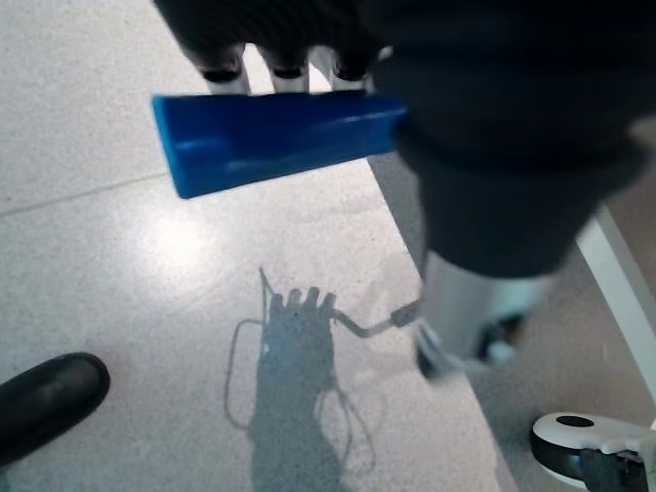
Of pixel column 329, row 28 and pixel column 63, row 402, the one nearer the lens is pixel column 329, row 28.
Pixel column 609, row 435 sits 37 cm from the camera.
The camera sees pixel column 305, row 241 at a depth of 44 cm.
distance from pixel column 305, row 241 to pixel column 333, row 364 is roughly 17 cm
